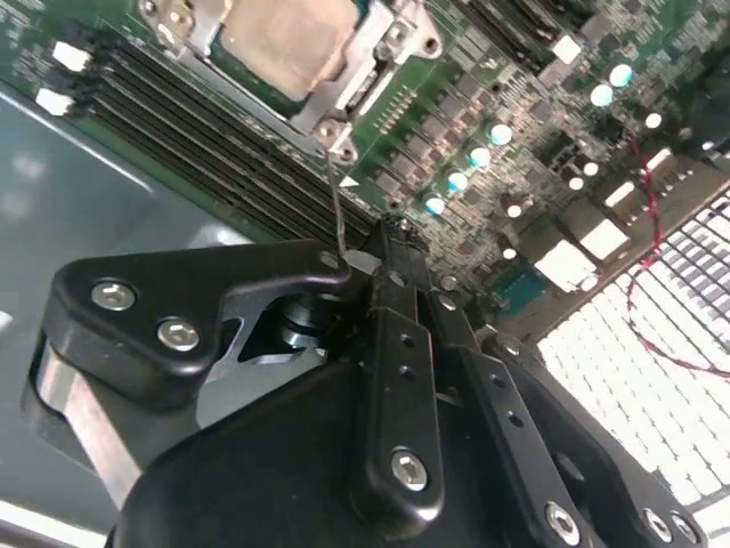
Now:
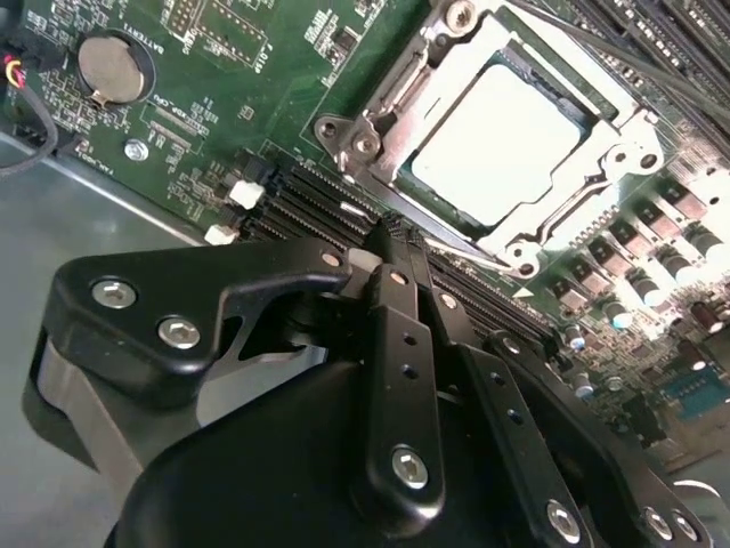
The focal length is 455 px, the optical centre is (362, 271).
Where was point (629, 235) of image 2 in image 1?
[429, 121]
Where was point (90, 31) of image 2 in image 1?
out of view
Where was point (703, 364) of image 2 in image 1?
[514, 253]
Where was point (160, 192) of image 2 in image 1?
[5, 68]
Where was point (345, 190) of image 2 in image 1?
[173, 70]
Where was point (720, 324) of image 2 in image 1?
[518, 210]
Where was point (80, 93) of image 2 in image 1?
out of view
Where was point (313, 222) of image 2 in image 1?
[146, 99]
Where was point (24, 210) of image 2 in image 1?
out of view
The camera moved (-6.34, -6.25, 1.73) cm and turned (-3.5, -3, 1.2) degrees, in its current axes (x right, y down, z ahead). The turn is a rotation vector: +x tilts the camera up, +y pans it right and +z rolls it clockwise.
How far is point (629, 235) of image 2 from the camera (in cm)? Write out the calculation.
Same point in image 1: (429, 121)
Lens distortion: small
With the camera's turn undone = (429, 121) rotated by (3.5, 3, -1.2) degrees = (452, 86)
Parallax in x = 452 - 629 = -177 px
Pixels from centre = 452 - 362 = 90 px
Depth = (focal length · move right - pixels from centre · move ahead) / parallax = (455 · (-6.34) - 90 · 1.73) / (-177) = (-2884.7 - 155.7) / (-177) = -3040.4 / (-177) = 17.2 cm
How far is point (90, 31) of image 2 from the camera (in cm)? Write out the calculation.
Same point in image 1: out of view, so can't triangulate
Depth by eye ≈ 13.7 cm
